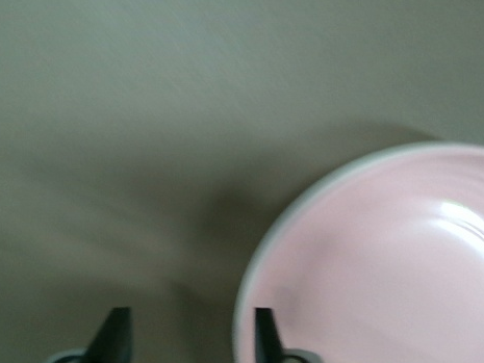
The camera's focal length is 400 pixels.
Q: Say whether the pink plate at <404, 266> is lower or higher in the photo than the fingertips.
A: Higher.
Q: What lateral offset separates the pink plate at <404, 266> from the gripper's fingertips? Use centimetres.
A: Right: 11 cm.
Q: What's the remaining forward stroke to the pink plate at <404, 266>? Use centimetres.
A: ~6 cm.
